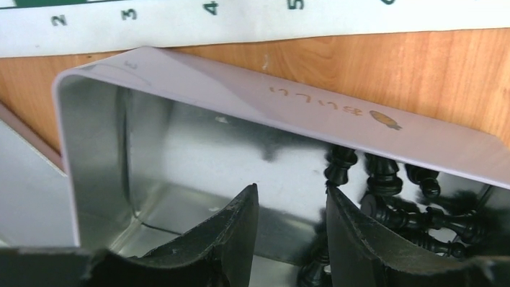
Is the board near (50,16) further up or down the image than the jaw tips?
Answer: Up
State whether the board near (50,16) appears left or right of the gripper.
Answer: Left
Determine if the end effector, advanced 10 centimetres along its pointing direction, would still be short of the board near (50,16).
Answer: No
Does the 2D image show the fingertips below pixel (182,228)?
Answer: No
